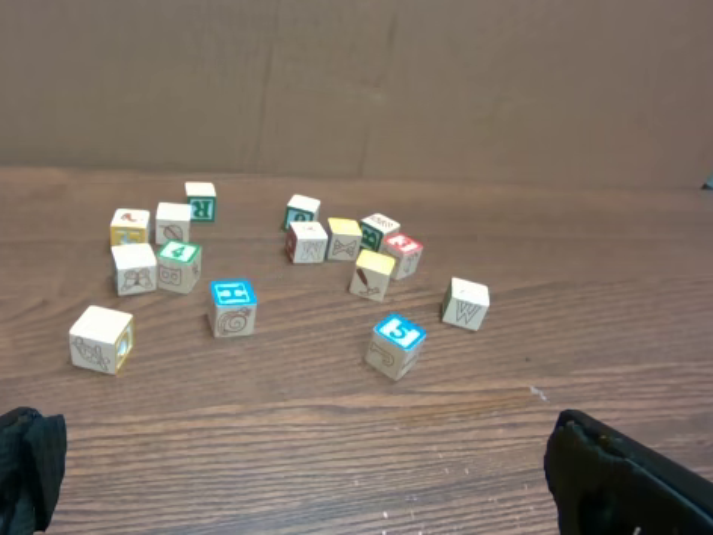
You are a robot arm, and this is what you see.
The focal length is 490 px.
Question: What lateral offset separates the white cube at (100, 333) from the gripper's fingertips? Use a full sentence.
Answer: The sideways correction needed to align the end effector with the white cube at (100, 333) is 11.7 cm left.

Question: Figure out whether the bright blue printed cube at (396, 345) lies left or right of the hand. Use a full sentence.
Answer: To grasp the bright blue printed cube at (396, 345), the jaws have to slide right.

Question: Approach-axis distance from fingertips to the white cube at (100, 333), please. Use a full sentence.
Answer: Along where the gripper points, the separation between its tips and the white cube at (100, 333) is 18.8 cm.

